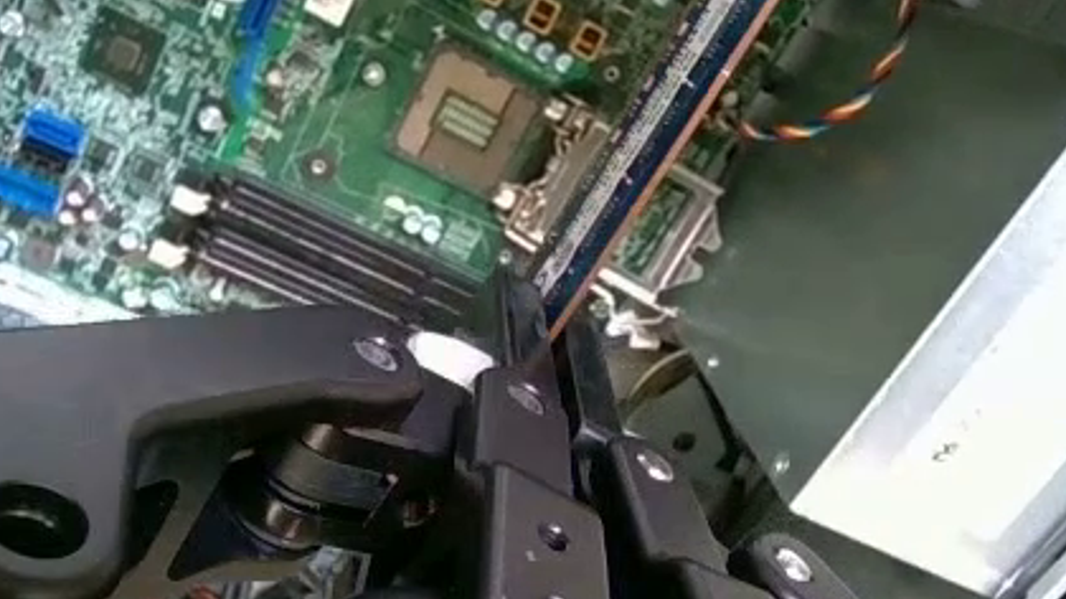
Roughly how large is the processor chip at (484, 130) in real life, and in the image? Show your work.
Physical span ≈ 4.2 cm
Endpoints: (415, 96), (524, 150)
Span in pixels = √((524 - 415)² + (150 - 96)²) = 122 px
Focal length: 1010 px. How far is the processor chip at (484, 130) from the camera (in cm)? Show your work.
Distance from the camera = focal length × physical span / span in pixels = 1010 × 4.2 / 122 = 34.8 cm
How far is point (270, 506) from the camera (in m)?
0.101
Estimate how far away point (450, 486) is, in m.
0.103
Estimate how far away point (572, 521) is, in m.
0.097
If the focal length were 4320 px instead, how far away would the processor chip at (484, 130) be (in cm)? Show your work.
Distance from the camera = focal length × physical span / span in pixels = 4320 × 4.2 / 122 = 148.7 cm
